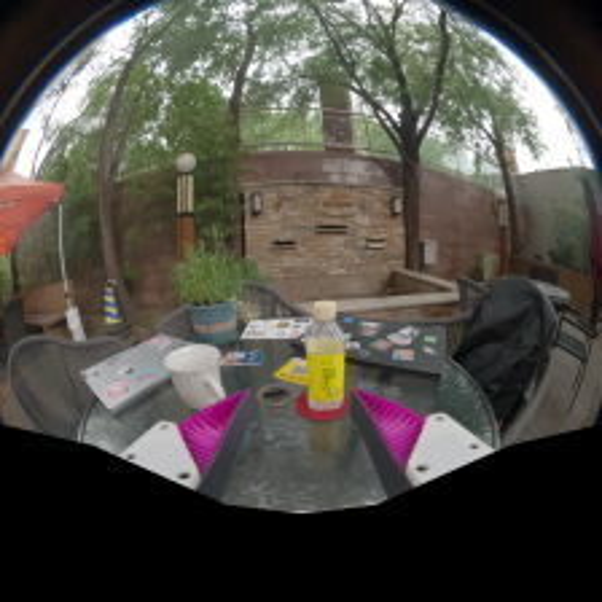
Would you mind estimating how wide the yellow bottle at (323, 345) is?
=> 4.2 cm or so.
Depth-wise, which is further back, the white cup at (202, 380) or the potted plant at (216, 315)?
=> The farther one is the potted plant.
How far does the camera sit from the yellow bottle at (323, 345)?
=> Roughly 27.1 cm from the viewpoint.
